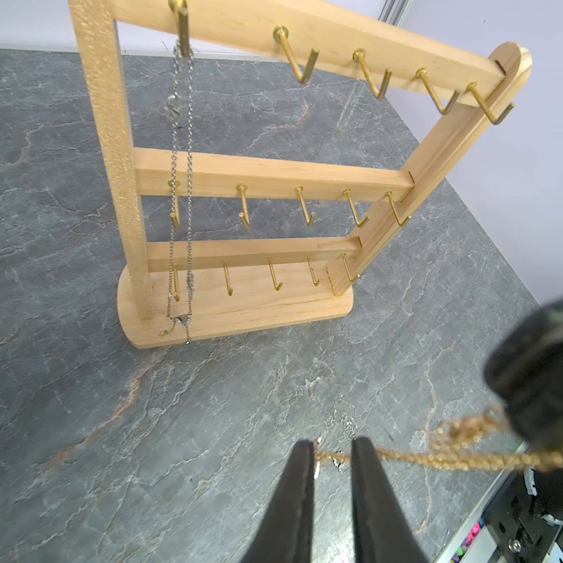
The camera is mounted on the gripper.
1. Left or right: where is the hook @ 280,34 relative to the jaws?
left
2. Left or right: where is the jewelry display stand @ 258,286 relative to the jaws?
left
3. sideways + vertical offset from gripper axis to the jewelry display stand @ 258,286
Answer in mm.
left 77 mm, down 83 mm
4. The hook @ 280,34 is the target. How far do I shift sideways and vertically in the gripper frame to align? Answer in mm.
left 20 mm, up 114 mm
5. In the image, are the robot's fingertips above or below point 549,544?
above
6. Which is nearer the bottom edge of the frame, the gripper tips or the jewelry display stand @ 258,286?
the gripper tips
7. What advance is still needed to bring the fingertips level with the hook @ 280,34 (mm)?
101 mm
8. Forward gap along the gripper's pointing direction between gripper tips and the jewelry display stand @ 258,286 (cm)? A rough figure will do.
25 cm
